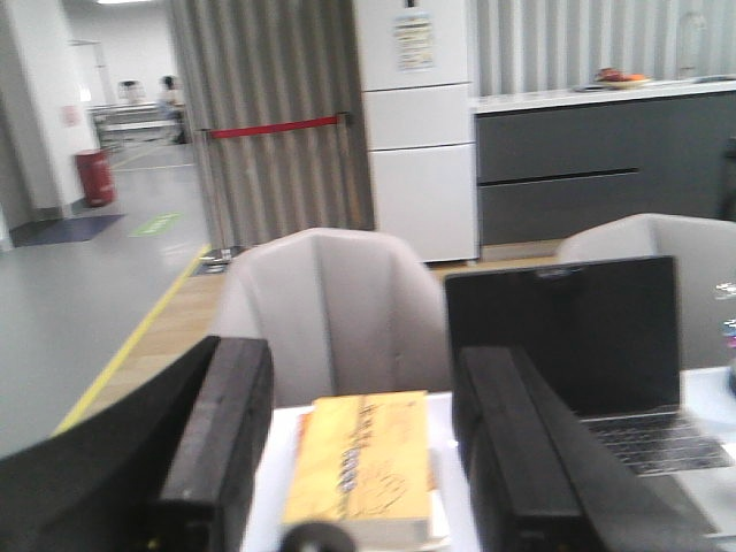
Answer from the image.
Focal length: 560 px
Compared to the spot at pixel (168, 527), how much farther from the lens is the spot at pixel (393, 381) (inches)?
40.9 inches
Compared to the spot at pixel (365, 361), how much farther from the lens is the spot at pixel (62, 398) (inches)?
48.5 inches
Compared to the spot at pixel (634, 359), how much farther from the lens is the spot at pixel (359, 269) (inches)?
14.0 inches
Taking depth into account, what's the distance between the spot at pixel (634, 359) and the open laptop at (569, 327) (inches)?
3.8 inches
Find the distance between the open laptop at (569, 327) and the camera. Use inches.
28.8 inches
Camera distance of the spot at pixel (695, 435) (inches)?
27.5 inches
